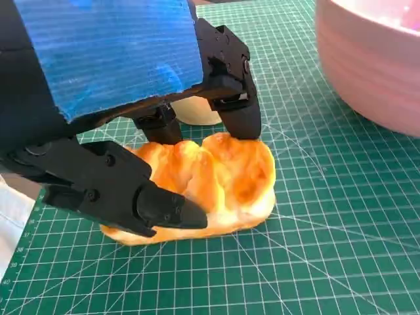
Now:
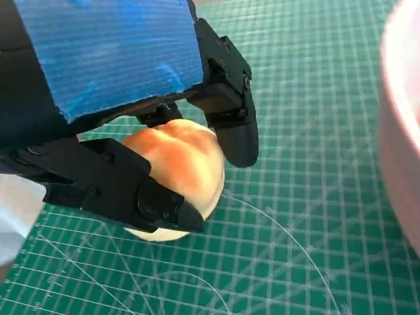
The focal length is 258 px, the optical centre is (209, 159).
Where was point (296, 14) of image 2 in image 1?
[238, 11]
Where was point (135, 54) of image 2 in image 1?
on the gripper
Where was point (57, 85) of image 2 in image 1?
on the gripper
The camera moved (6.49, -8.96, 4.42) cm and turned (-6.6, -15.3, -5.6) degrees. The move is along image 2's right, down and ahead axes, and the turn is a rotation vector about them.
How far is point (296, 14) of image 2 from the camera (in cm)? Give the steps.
In image 1: (238, 11)
Lens distortion: small
With the camera's turn undone = (238, 11) rotated by (6.6, 15.3, 5.6) degrees = (336, -38)
Shift in y = -38 − 14 = -52 px
Pixels from centre = -38 − 159 = -197 px
Depth = (focal length × move down − pixels from centre × move ahead) / shift = (258 × (-8.96) − (-197) × 4.42) / (-52) = (-2311.68 − (-870.74)) / (-52) = -1440.94 / (-52) = 27.7 cm
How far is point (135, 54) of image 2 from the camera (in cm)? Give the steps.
In image 1: it moves with the camera, so can't triangulate
Estimated depth ≈ 6.0 cm
